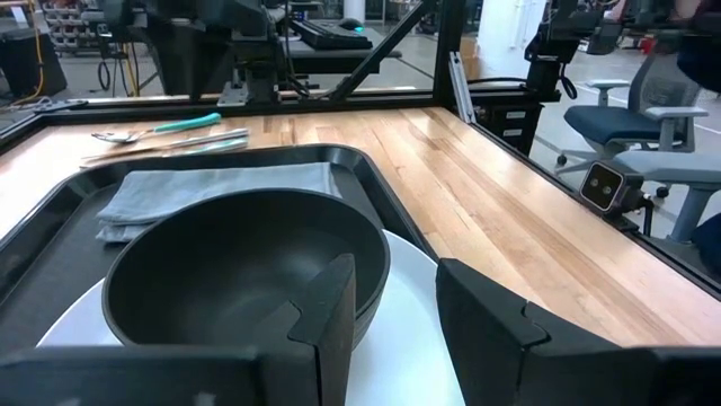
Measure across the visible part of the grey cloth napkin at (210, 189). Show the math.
True size ≈ 26.7 cm
Opposite edges: (97, 214), (329, 163)
Size in pixels = √((329 - 97)² + (214 - 163)²) = 238 px
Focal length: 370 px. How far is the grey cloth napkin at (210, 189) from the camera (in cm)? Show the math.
Distance from the camera = focal length · true size / size in pixels = 370 · 26.7 / 238 = 41.5 cm
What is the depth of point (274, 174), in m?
0.466
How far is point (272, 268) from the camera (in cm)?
27.7
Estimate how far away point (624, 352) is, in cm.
3.9
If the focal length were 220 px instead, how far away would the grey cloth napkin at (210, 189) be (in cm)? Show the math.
Distance from the camera = focal length · true size / size in pixels = 220 · 26.7 / 238 = 24.7 cm
